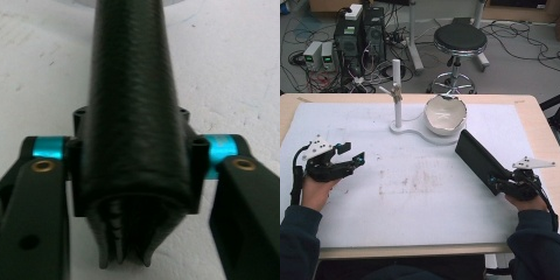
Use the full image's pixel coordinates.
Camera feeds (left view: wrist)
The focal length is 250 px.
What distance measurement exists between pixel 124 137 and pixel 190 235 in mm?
74

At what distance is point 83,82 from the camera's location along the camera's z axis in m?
0.178

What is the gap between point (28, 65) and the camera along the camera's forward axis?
188 millimetres

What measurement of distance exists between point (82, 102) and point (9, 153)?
5.7cm

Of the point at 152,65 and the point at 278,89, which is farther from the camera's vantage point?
the point at 278,89

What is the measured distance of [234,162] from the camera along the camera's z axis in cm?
7.9

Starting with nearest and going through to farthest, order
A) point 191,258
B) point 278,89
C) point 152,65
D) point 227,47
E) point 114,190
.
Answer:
point 114,190 → point 152,65 → point 191,258 → point 278,89 → point 227,47

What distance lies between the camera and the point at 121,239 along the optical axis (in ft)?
0.288

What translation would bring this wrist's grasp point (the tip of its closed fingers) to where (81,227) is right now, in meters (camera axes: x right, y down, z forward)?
(-0.023, 0.036, 0.007)

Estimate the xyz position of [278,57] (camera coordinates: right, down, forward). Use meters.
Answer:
(0.097, -0.058, 0.192)

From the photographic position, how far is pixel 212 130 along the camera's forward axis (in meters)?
0.156

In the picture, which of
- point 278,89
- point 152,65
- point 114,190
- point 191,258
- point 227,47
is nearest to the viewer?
point 114,190

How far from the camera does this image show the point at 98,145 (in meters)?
0.072

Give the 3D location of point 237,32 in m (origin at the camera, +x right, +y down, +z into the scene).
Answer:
(0.075, -0.085, 0.209)

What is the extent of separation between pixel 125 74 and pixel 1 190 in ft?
0.174

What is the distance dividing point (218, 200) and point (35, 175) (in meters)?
0.055

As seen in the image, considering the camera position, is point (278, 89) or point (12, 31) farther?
point (12, 31)

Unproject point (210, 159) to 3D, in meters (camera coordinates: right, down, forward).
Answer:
(0.023, 0.006, 0.086)

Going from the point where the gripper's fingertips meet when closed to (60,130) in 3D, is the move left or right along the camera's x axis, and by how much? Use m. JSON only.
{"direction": "left", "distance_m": 0.045}

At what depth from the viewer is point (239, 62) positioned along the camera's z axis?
0.620 feet

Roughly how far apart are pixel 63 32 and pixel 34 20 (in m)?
0.037

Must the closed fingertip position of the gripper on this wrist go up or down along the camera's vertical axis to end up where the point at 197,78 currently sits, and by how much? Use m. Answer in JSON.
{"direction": "up", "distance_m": 0.048}

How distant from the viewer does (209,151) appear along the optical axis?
0.086 metres

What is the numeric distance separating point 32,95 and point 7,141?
4.0 centimetres

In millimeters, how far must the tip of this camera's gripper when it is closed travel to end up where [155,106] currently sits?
39

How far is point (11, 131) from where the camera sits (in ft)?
0.505

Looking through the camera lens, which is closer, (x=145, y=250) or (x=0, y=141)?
(x=145, y=250)
